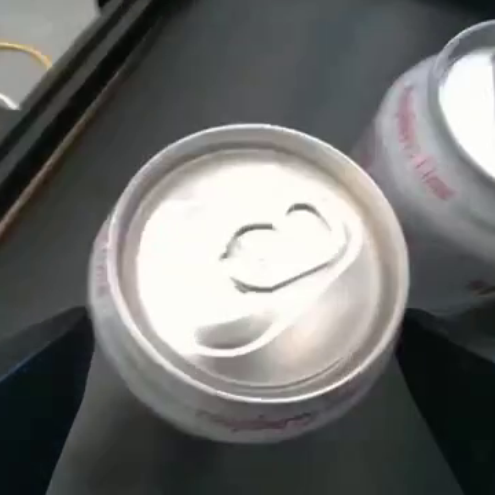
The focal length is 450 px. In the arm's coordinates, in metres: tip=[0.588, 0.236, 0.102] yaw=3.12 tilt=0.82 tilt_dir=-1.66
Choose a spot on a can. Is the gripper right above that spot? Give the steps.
Can: pixel (248, 288)
Going straight down, the gripper lands at: (251, 331)
Error right in the image ≈ -0.003 m
Error up in the image ≈ 0.001 m
Image right, in the arm's axes = (cos(yaw), sin(yaw)) = (cos(3.12), sin(3.12)) = (-1.000, 0.022)
Image up, in the arm's axes = (-sin(yaw), cos(yaw)) = (-0.022, -1.000)
Move = error right * image right + error up * image up = -0.003 * (-1.000, 0.022) + 0.001 * (-0.022, -1.000) = (0.003, -0.001) m
New position = tip + move = (0.588, 0.236) + (0.003, -0.001) = (0.591, 0.235) m
Distance to move = sqrt(0.003^2 + (-0.001)^2) = 0.003 m
Lined up (within 0.02 m)? 0.003 < 0.02, so yes
